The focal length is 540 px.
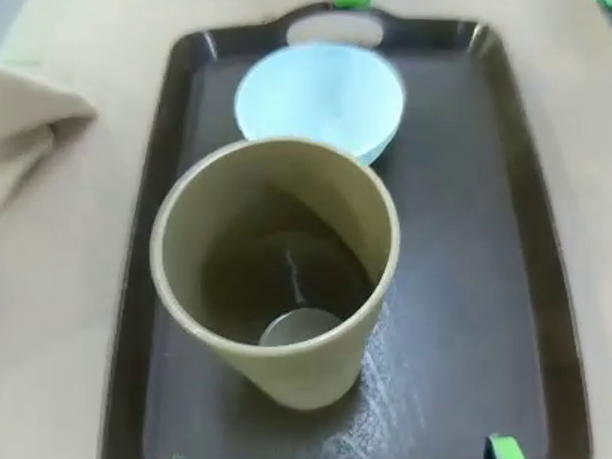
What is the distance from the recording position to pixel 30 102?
390 millimetres

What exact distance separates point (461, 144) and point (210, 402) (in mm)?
264

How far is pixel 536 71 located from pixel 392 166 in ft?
0.597

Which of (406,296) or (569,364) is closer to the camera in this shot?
(569,364)

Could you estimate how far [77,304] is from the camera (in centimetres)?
36.4

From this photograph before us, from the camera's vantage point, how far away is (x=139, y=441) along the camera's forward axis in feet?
1.006

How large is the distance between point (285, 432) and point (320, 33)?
0.346m

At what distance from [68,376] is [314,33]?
354 millimetres

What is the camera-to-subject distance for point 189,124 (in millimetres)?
435

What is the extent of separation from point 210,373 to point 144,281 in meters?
0.078

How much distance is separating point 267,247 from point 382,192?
0.098 metres

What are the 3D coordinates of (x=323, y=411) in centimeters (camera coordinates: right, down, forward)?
(1.1, 10.9, 31.2)

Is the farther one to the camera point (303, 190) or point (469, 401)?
point (469, 401)

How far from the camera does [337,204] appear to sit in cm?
23.4

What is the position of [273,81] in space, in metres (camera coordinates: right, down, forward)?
(-0.024, -0.106, 0.380)

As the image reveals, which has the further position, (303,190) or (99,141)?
(99,141)

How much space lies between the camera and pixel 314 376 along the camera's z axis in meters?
0.210

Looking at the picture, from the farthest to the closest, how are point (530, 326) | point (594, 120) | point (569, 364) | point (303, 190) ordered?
point (594, 120) > point (530, 326) > point (569, 364) > point (303, 190)

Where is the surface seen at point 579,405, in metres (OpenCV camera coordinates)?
(0.162, 0.102, 0.280)

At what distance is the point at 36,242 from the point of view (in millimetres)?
394

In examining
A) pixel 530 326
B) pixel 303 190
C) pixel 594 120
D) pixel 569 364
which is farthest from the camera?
pixel 594 120

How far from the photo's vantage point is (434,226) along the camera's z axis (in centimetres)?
37.1

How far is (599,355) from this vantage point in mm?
320
